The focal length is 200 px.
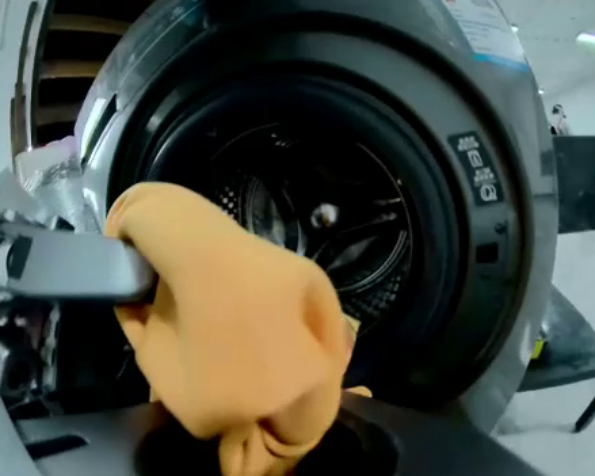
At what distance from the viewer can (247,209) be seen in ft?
2.274

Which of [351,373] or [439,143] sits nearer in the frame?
[439,143]

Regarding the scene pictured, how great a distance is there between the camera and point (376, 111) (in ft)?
0.459

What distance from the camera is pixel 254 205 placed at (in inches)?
26.88

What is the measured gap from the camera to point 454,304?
0.495 ft

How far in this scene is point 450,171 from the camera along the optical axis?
13.4 cm

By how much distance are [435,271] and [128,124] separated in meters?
0.347

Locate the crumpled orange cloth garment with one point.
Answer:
(227, 326)

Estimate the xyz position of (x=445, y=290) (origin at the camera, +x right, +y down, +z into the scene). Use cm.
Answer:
(12.7, 4.0, 15.3)

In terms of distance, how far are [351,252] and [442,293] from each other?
0.468 m

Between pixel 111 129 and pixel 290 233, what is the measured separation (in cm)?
53.2

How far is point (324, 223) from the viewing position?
2.074ft

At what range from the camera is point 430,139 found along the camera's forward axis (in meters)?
0.133

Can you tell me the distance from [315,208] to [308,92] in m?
0.486

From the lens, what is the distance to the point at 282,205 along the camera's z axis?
0.654m

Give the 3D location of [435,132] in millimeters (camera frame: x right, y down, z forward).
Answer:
(98, -78, 130)

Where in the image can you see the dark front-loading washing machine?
[499, 134]
